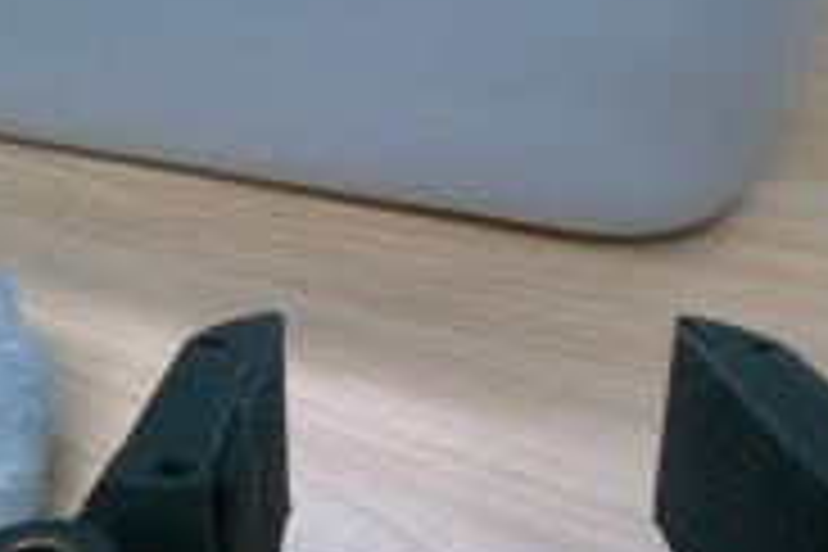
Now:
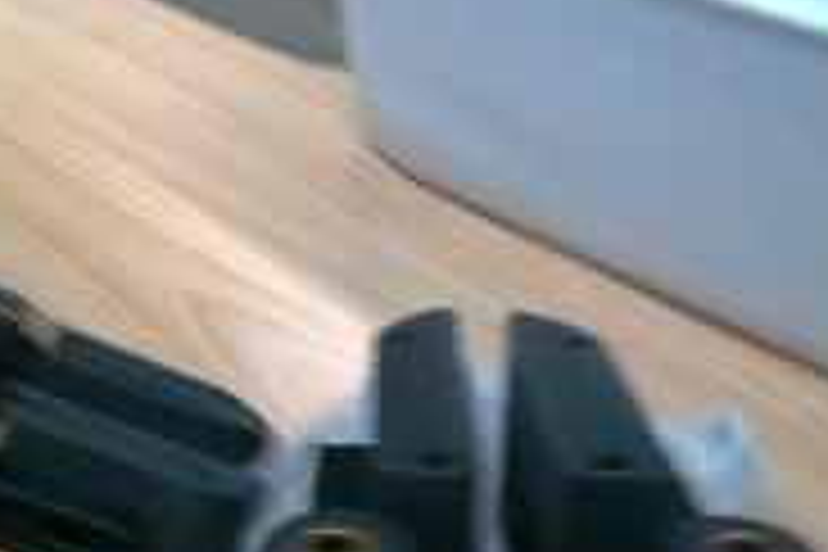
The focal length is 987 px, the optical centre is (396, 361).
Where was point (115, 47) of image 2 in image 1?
out of view
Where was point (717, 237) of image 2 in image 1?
out of view
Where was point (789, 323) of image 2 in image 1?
[11, 111]
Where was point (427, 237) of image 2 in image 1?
out of view
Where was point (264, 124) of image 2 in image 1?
out of view
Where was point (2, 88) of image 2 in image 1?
out of view
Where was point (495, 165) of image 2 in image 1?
out of view
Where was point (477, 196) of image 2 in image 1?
out of view
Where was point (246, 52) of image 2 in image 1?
out of view
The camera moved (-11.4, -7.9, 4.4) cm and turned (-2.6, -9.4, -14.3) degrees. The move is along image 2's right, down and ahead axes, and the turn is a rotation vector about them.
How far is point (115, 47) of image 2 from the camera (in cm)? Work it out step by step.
Same point in image 1: out of view, so can't triangulate
Depth ≈ 30.3 cm
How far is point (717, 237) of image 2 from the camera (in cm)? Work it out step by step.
Same point in image 1: out of view, so can't triangulate
Depth ≈ 19.7 cm
